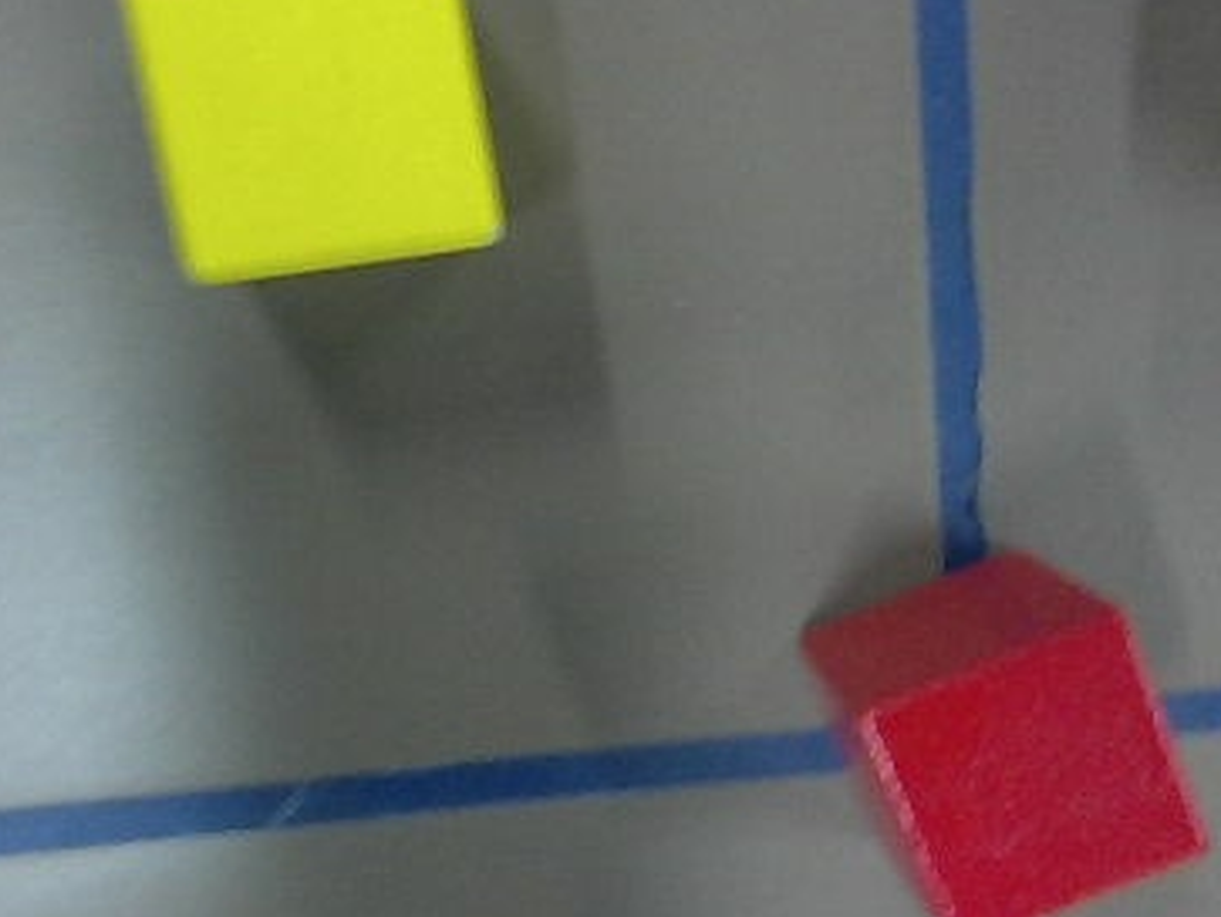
**Can you tell whether the red block is broader than 1 inch?**
yes

